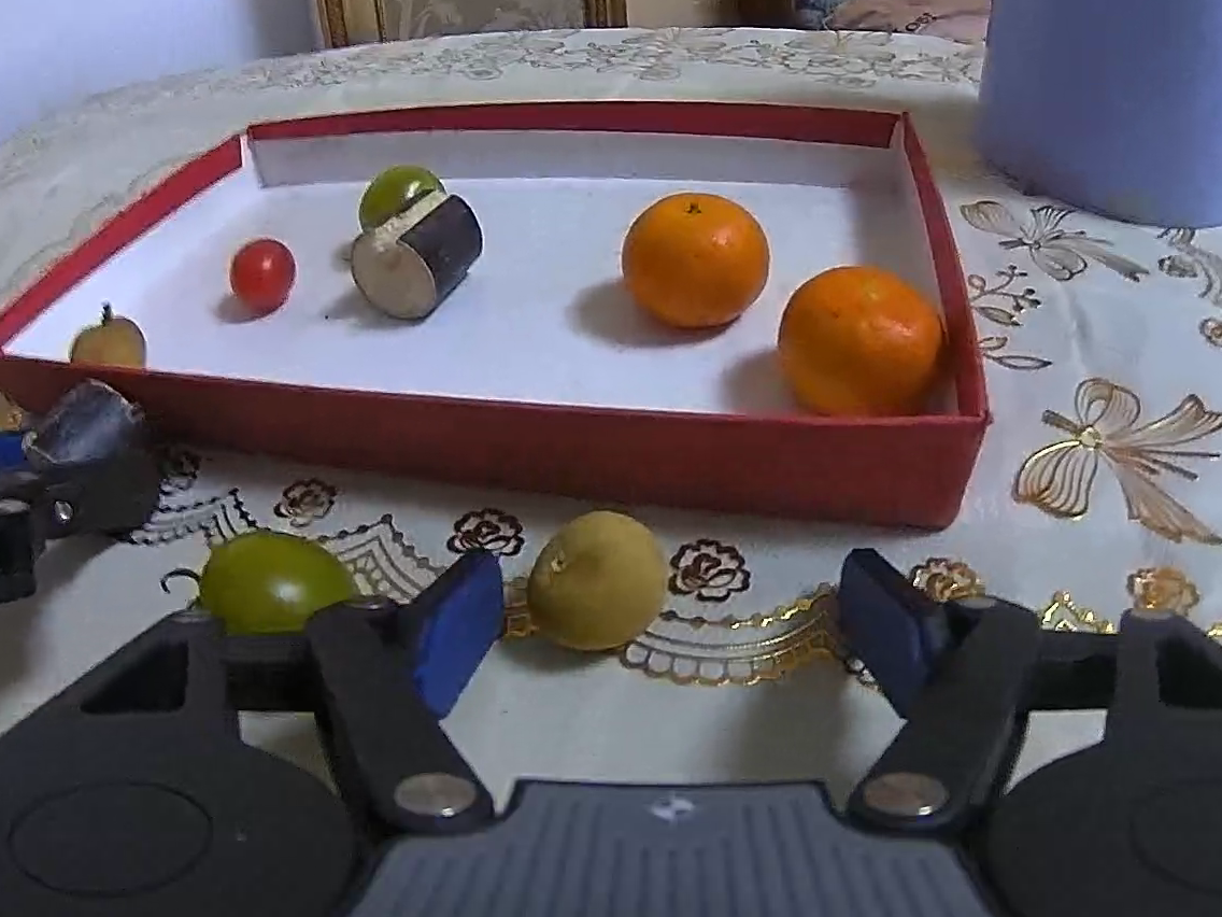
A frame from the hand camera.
(1) Which is smaller in real life, the yellow-green round fruit at pixel (599,578) or the orange at pixel (695,257)?
Solution: the yellow-green round fruit
(2) left or right: which way must the green fruit at pixel (391,184) shift to be centred horizontally in the frame?
Solution: right
(3) With respect to the camera, is the yellow-green round fruit at pixel (599,578) moved farther or closer when it's brought to the orange at pixel (695,257)?
Solution: farther
(4) If the robot picked up the green fruit at pixel (391,184) and set it down at the yellow-green round fruit at pixel (599,578), would the object move farther from the camera or closer to the camera?
Solution: closer
(5) Which direction, right or left, gets the orange at pixel (695,257) over to the green fruit at pixel (391,184)?
Solution: left
(6) The orange at pixel (695,257) stays put; if you carried the tall blue kettle at pixel (1137,72) there, would you move it right or left across the image?
Solution: left
(7) The yellow-green round fruit at pixel (599,578) is the goal: which vertical direction on screen gets the green fruit at pixel (391,184) there?
Solution: down
